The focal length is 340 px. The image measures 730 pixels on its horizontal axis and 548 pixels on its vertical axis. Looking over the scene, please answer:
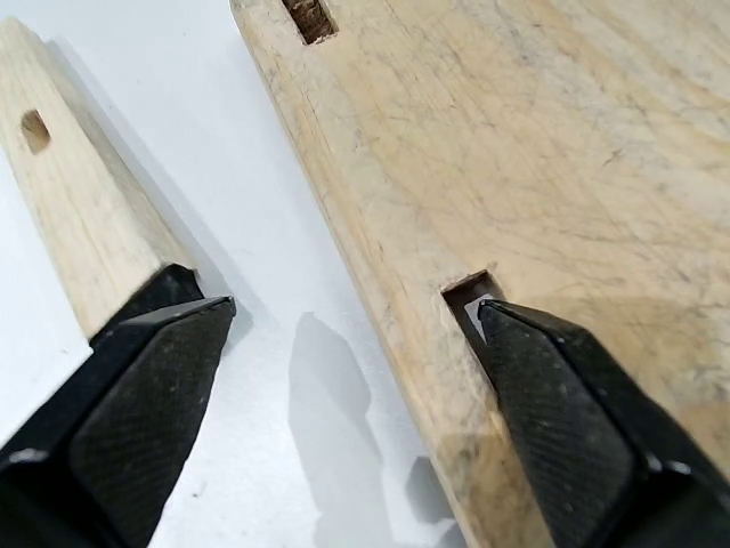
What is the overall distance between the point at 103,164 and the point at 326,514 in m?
0.16

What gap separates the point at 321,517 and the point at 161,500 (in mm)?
62

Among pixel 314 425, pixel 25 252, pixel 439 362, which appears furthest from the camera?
pixel 25 252

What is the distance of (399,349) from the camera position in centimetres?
9.4

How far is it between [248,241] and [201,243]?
0.068 feet

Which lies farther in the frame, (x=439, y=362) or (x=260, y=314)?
(x=260, y=314)

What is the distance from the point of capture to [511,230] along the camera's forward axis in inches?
4.08

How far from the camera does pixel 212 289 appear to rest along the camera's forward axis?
14.3 cm

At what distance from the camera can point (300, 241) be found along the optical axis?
0.480 ft

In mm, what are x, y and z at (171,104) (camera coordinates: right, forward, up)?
(-99, 176, 95)

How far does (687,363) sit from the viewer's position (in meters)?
0.09

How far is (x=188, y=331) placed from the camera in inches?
3.05

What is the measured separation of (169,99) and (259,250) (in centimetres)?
10.3

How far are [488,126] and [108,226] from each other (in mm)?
140

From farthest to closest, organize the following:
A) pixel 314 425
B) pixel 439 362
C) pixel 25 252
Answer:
pixel 25 252 > pixel 314 425 > pixel 439 362

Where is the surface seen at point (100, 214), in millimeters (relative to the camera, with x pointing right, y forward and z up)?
(-100, 130, 29)

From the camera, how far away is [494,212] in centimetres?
10.6

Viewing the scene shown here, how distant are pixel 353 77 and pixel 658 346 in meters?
0.13

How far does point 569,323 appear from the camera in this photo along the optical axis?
71 mm

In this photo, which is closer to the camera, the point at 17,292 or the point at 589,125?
the point at 589,125

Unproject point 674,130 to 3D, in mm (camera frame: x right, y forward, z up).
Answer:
(104, 116, 54)

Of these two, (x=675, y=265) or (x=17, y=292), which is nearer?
(x=675, y=265)

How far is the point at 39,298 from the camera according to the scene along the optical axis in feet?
0.50
